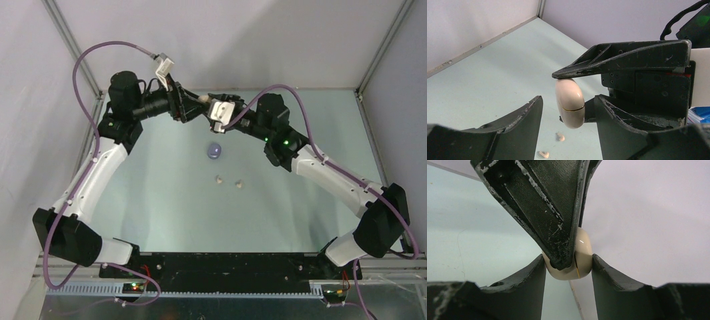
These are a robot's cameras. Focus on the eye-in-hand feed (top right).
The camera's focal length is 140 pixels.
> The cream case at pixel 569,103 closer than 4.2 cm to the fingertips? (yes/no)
yes
